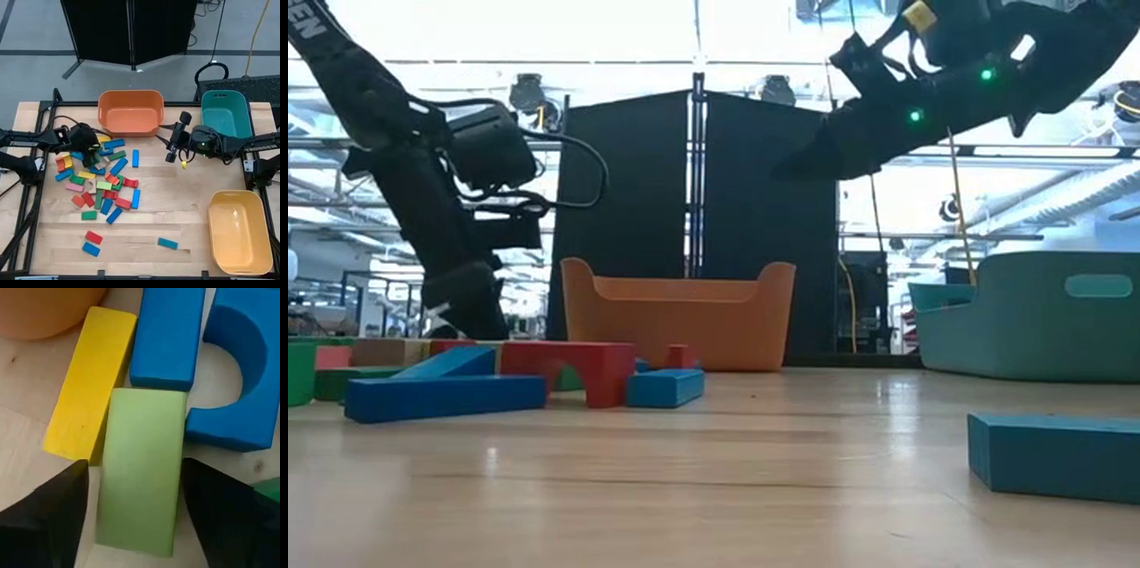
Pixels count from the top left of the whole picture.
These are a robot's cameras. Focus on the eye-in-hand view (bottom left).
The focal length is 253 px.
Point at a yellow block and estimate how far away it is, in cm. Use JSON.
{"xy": [91, 381], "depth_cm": 11.4}
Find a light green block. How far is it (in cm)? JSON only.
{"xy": [137, 475], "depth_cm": 9.3}
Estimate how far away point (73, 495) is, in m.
0.078
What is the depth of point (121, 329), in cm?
11.5
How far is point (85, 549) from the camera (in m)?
0.121
